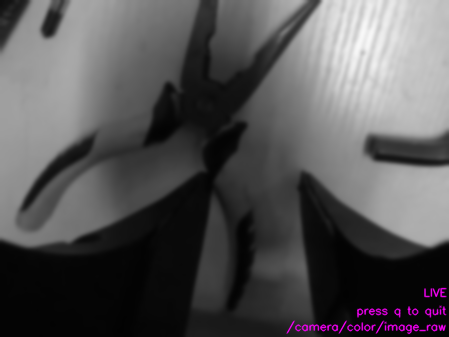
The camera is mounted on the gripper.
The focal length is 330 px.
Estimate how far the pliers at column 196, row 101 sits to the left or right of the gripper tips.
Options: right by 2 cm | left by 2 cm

left by 2 cm

